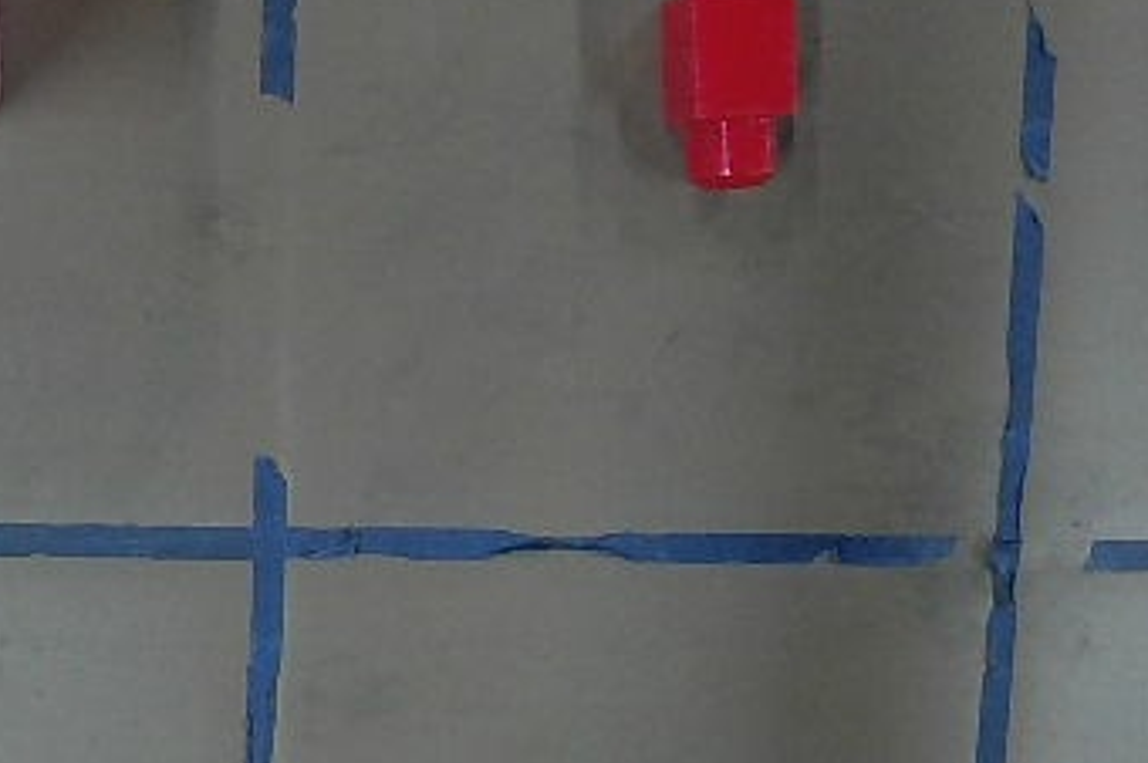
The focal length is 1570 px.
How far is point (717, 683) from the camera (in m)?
0.501
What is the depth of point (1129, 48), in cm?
49.1
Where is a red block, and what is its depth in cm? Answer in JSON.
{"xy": [727, 79], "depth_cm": 44.8}
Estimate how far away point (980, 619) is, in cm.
50.8
